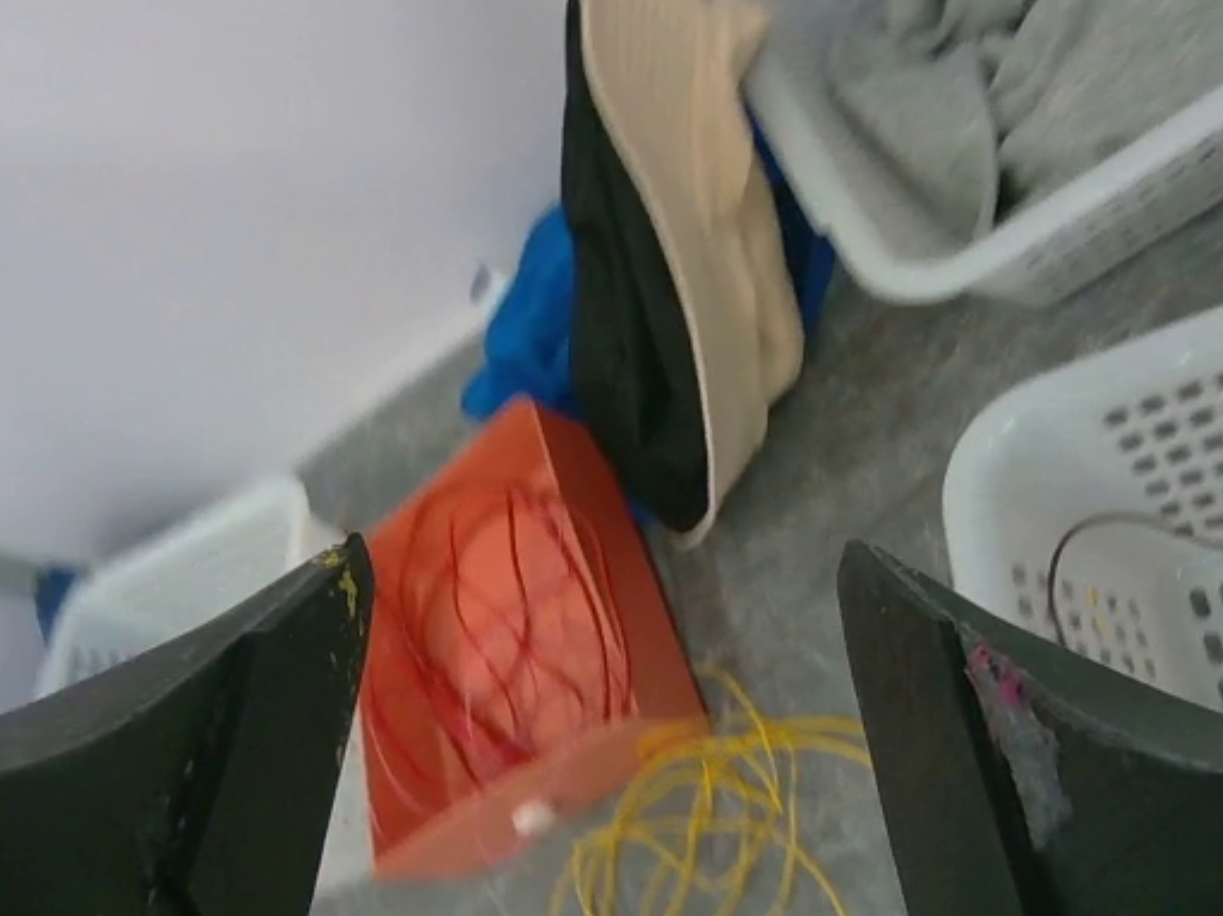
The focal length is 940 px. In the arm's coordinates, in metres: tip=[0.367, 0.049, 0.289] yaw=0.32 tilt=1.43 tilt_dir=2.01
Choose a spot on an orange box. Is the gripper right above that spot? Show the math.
Orange box: pixel (528, 675)
Where the gripper would land: (1109, 778)
Error right in the picture ≈ -0.286 m
Error up in the picture ≈ 0.090 m
Picture right, in the arm's axes = (cos(yaw), sin(yaw)) = (cos(0.32), sin(0.32)) = (0.949, 0.315)
Picture up, in the arm's axes = (-sin(yaw), cos(yaw)) = (-0.315, 0.949)
Move = error right × picture right + error up × picture up = -0.286 × (0.949, 0.315) + 0.090 × (-0.315, 0.949) = (-0.300, -0.005) m
New position = tip + move = (0.367, 0.049) + (-0.300, -0.005) = (0.067, 0.044) m
Distance to move = √((-0.300)² + (-0.005)²) = 0.300 m
Lined up (within 0.02 m)? 0.300 ≥ 0.02, so no
